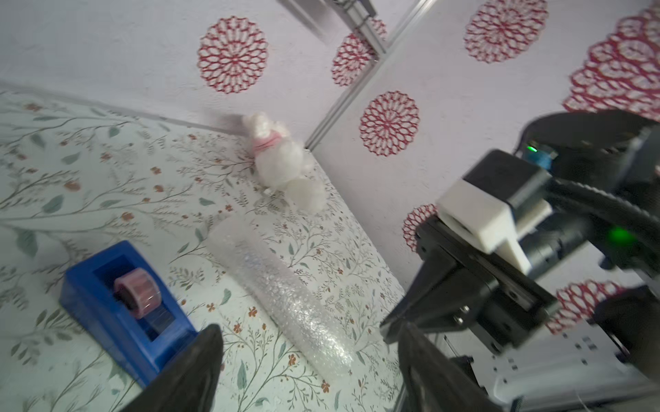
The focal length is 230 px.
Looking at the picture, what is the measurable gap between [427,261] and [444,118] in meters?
0.67

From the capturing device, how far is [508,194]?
0.12 m

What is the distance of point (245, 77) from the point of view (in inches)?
22.90

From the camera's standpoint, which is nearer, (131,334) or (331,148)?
(131,334)

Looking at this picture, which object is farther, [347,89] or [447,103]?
[347,89]

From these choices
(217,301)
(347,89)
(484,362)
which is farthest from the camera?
(347,89)

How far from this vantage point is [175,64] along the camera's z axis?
46.6cm

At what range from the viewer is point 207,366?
8.1cm

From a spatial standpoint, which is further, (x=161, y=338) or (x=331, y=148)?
(x=331, y=148)

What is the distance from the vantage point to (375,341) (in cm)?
50.7

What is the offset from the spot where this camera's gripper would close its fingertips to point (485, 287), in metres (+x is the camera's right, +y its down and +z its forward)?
(0.124, 0.007, 0.072)

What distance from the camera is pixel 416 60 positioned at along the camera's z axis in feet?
2.42

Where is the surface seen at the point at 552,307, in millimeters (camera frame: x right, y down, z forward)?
(161, 66, 156)

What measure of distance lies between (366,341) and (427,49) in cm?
80.1

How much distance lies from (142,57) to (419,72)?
2.424 feet

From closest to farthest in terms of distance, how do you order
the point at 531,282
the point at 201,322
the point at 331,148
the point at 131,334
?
1. the point at 531,282
2. the point at 131,334
3. the point at 201,322
4. the point at 331,148

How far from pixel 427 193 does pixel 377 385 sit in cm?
54.4

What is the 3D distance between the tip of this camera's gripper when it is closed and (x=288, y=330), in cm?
31.4

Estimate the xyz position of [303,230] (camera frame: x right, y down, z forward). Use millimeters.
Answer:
(-28, 64, 580)

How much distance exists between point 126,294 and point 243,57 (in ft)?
1.68

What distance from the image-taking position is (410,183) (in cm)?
79.0

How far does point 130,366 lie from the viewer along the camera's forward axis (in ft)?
0.77

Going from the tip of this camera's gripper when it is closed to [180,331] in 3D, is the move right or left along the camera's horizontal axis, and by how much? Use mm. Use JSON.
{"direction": "left", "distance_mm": 143}

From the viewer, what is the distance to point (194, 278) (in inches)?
13.58

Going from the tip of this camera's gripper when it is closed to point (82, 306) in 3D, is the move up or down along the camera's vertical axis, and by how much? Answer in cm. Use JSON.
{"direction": "down", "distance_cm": 4.3}

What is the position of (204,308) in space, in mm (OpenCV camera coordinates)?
(-156, 139, 329)

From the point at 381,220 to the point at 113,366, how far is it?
2.556 feet
